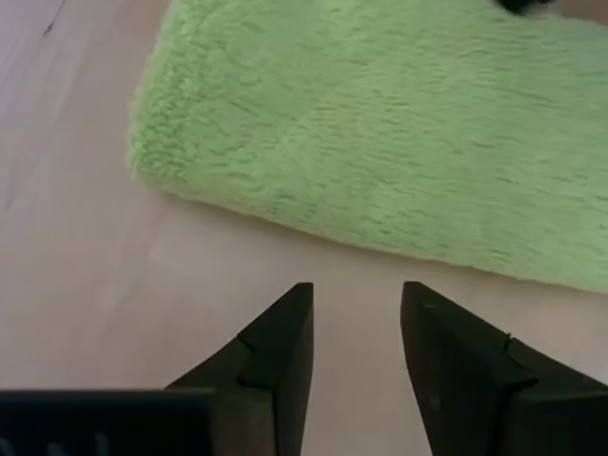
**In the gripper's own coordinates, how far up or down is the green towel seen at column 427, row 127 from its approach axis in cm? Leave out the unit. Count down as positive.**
-3.9

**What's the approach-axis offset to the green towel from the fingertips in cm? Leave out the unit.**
4.1

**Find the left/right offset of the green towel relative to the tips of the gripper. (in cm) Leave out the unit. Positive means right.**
+2.4

